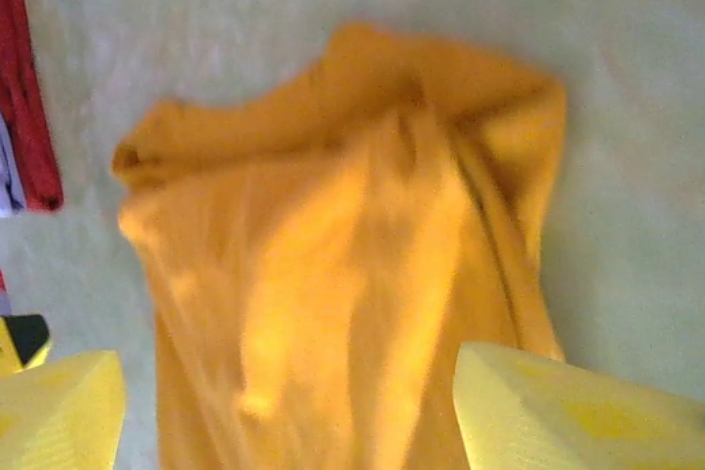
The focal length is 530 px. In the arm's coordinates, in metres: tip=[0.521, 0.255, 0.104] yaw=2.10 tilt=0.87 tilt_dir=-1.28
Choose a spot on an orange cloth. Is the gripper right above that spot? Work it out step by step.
Orange cloth: pixel (334, 230)
Spot straight below the gripper: (485, 257)
Error right in the picture ≈ -0.034 m
Error up in the picture ≈ 0.003 m
Picture right, in the arm's axes = (cos(yaw), sin(yaw)) = (cos(2.10), sin(2.10)) = (-0.505, 0.863)
Picture up, in the arm's axes = (-sin(yaw), cos(yaw)) = (-0.863, -0.505)
Move = error right × picture right + error up × picture up = -0.034 × (-0.505, 0.863) + 0.003 × (-0.863, -0.505) = (0.015, -0.031) m
Goal = tip + move = (0.521, 0.255) + (0.015, -0.031) = (0.536, 0.224) m
Distance to move = √(0.015² + (-0.031)²) = 0.034 m
Lined up (within 0.02 m)? 0.034 ≥ 0.02, so no
